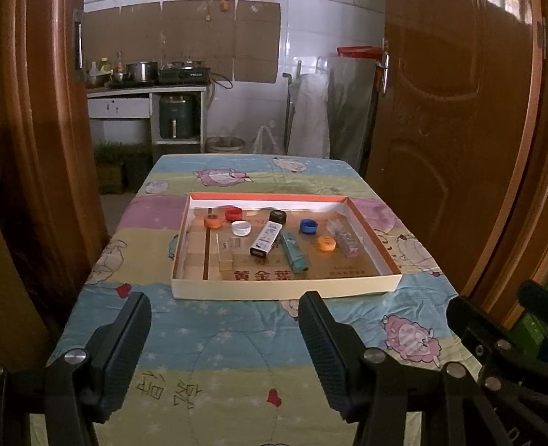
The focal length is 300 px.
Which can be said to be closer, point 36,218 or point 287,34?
point 36,218

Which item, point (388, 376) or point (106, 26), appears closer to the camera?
point (388, 376)

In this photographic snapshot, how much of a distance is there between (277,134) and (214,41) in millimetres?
880

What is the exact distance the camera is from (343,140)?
5.851 ft

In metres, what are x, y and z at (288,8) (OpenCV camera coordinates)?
(0.183, -1.613, 1.828)

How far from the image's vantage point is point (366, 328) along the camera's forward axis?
0.327 meters

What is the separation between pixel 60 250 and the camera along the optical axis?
28.8cm

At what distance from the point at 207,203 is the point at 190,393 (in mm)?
347

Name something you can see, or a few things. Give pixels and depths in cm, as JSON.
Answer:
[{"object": "white-and-black stick", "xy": [264, 240], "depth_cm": 43.3}, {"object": "teal lighter", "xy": [295, 253], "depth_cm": 41.8}]

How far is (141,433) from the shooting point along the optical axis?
0.187m

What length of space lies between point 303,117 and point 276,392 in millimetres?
1542

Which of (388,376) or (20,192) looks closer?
(388,376)

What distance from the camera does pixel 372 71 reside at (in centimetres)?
124.5

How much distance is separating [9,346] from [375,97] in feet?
5.000

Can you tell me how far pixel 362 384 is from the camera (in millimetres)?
73

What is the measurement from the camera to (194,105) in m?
1.753

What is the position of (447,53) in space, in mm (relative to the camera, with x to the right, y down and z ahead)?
(541, -487, 667)

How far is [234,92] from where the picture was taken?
6.790 feet
